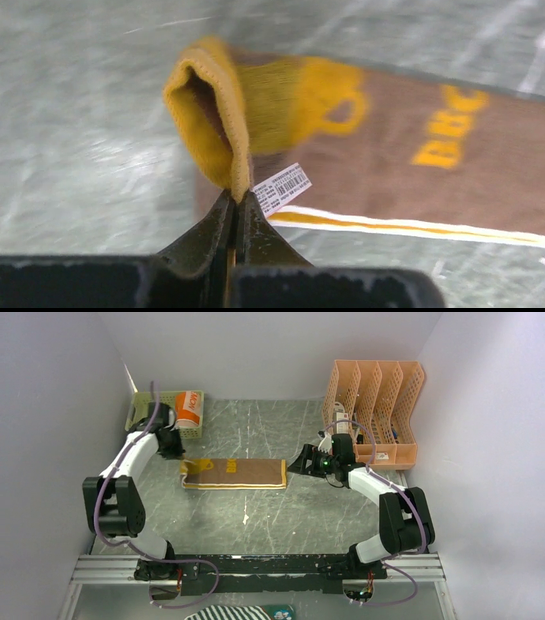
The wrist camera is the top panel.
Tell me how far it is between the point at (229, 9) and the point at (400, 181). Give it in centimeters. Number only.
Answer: 18.0
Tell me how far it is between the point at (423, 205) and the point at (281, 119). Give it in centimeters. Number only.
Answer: 14.7
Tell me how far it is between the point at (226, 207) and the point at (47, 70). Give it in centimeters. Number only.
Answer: 16.8
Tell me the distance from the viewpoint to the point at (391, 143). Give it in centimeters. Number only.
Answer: 25.9
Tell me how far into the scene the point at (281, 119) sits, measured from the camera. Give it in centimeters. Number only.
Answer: 23.3
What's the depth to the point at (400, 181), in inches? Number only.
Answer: 10.8
